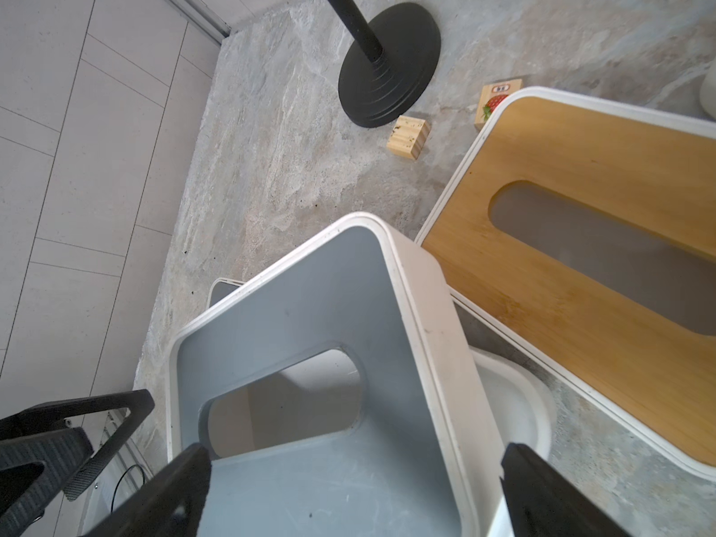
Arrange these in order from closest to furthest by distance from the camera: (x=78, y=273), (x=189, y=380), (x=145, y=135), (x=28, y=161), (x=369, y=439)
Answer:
(x=369, y=439) < (x=189, y=380) < (x=28, y=161) < (x=78, y=273) < (x=145, y=135)

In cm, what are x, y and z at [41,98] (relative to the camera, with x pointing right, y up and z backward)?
(-48.0, 24.1, -46.6)

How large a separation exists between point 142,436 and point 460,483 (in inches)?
24.88

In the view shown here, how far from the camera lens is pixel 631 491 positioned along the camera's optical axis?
0.171 metres

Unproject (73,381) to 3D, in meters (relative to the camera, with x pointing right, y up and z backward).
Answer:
(-0.538, -0.198, -0.553)

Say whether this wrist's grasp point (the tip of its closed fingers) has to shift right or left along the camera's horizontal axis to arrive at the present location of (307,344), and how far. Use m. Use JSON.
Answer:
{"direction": "left", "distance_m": 0.023}

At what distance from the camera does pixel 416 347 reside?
0.103 m

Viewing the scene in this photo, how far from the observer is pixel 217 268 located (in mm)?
466

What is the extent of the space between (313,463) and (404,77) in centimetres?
31.8

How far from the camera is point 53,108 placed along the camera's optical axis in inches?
18.82

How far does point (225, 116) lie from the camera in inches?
20.99

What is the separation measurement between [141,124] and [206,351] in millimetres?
569

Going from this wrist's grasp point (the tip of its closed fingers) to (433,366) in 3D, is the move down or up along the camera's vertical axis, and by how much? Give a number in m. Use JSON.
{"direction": "up", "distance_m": 0.025}

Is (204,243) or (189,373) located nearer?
(189,373)

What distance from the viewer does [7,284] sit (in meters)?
0.471

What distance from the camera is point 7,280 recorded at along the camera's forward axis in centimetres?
47.0

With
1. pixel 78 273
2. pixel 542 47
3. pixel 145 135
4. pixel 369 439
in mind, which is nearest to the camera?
pixel 369 439

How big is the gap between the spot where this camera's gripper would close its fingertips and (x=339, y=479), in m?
0.032

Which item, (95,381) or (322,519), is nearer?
(322,519)

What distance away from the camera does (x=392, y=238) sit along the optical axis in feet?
0.384

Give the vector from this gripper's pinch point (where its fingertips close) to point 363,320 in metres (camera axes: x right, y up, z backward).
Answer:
(0.002, 0.036, -0.025)

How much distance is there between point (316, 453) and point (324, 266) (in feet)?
0.242

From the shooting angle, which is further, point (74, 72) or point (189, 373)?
point (74, 72)

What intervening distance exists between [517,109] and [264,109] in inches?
15.24

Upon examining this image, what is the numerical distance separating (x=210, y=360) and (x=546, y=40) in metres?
0.332

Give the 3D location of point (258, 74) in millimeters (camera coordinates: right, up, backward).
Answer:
(-158, 286, -492)

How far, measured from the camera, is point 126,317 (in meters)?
0.600
